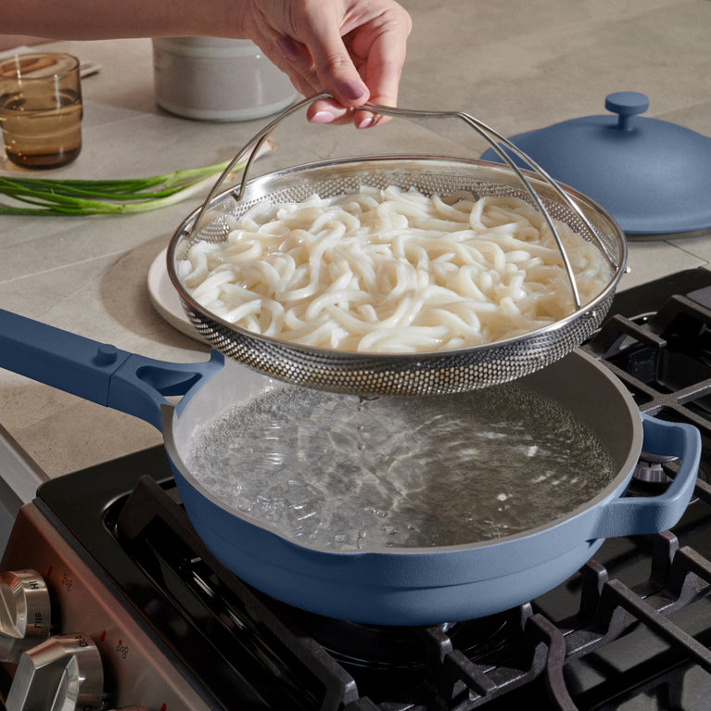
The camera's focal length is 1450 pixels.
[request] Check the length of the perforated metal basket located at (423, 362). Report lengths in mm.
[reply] 248 millimeters
